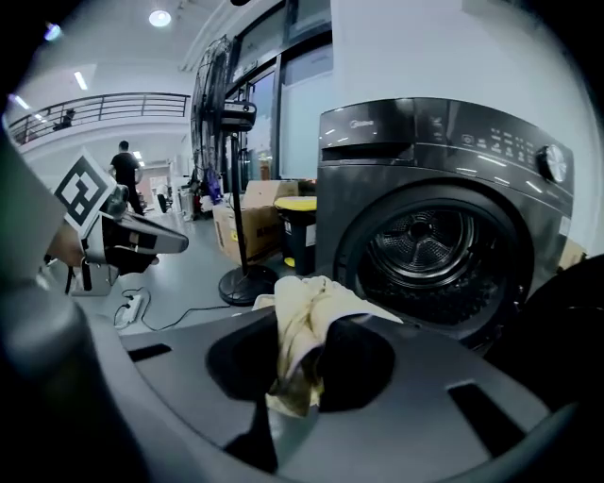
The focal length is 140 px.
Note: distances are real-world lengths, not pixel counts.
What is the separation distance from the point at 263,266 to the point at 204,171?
259.8 cm

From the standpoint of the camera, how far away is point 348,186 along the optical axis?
0.27 m

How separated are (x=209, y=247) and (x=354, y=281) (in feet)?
5.37

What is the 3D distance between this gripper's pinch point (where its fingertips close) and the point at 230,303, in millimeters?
860

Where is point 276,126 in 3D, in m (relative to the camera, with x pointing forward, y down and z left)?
(1.529, -1.379, 0.373)

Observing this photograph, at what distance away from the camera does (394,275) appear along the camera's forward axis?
26.38 inches

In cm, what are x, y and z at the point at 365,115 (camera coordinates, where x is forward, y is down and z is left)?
(20.9, -22.6, -11.3)

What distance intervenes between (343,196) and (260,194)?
46.72 inches

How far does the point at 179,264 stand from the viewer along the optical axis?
1.07 metres

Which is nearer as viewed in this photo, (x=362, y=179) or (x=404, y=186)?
(x=404, y=186)

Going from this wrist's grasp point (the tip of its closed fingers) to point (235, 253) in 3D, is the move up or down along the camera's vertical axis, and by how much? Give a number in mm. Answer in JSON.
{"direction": "down", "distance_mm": 94}

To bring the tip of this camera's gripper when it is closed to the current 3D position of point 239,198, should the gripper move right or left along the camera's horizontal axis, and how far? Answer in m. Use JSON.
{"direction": "left", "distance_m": 0.363}

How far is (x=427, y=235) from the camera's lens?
559mm

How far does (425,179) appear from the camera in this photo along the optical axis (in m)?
0.18

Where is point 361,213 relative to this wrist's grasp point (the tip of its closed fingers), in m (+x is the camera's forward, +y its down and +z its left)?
(0.169, -0.098, -0.121)

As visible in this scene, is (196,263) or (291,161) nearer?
(196,263)

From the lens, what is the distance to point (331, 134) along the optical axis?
10.47 inches

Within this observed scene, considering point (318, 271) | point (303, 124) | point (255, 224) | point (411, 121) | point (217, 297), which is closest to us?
point (411, 121)

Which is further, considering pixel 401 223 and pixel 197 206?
pixel 197 206

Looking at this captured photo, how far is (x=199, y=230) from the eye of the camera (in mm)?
1946

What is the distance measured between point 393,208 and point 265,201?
3.854 feet

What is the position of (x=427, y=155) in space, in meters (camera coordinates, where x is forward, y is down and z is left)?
(0.167, -0.128, -0.193)

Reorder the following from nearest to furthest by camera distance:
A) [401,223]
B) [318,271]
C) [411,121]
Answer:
[411,121]
[318,271]
[401,223]

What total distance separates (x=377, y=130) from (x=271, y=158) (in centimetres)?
179.3

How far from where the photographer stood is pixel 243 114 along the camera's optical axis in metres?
0.55

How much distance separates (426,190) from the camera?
0.19m

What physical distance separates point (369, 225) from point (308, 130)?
1.59 metres
